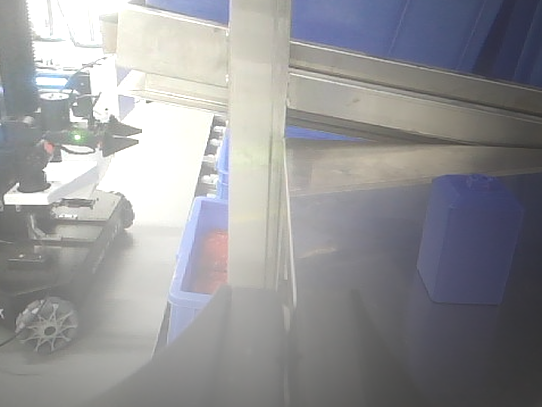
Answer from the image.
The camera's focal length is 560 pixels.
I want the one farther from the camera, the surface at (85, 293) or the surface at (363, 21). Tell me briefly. The surface at (85, 293), I'd say.
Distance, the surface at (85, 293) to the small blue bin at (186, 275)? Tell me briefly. 26.3 inches or so.
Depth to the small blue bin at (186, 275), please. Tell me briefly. It's about 35.3 inches away.
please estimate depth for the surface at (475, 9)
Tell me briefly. About 28.3 inches from the camera.
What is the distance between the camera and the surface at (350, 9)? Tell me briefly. Maybe 27.6 inches.
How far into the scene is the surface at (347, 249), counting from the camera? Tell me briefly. It's about 16.4 inches away.
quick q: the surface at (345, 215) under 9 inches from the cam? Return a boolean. False
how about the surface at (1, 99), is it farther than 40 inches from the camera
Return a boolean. True
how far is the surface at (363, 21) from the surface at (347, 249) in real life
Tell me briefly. Roughly 15.6 inches.
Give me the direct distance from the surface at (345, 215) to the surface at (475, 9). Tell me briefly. 16.0 inches
